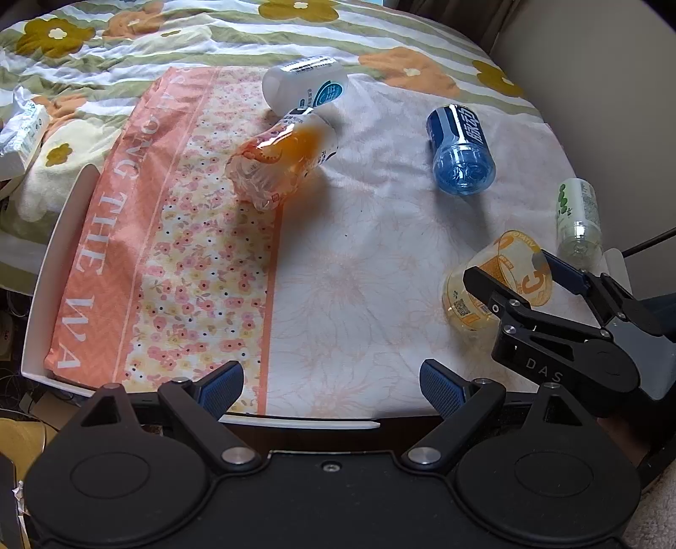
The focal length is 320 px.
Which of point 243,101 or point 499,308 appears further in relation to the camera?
point 243,101

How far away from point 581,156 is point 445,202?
2.926 feet

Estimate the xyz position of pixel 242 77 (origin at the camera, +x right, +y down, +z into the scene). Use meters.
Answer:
(-0.111, -0.268, 0.313)

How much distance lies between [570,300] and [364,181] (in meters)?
0.274

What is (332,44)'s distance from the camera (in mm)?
661

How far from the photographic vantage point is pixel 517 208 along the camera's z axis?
1.053 feet

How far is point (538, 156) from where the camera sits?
1.222 ft

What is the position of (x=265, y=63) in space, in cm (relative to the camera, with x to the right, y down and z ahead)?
(-15.7, -54.6, 59.4)

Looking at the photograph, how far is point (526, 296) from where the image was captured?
7.32 inches

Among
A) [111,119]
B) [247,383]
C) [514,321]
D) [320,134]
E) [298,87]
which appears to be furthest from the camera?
[111,119]

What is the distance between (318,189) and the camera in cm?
27.3

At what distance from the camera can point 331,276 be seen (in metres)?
0.248

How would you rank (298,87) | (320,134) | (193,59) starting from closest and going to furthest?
(320,134) → (298,87) → (193,59)

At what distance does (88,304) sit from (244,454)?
221mm

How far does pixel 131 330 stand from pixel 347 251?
0.184 meters

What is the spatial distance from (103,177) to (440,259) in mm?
328

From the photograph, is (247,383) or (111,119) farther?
(111,119)

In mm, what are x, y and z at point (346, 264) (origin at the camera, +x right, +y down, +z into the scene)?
(12, -23, 254)

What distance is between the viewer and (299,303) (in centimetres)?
23.6

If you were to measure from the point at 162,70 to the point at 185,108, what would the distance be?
49.8 centimetres

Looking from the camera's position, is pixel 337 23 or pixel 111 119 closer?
pixel 111 119

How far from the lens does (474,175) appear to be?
0.271m

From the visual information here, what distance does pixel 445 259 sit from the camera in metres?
0.273
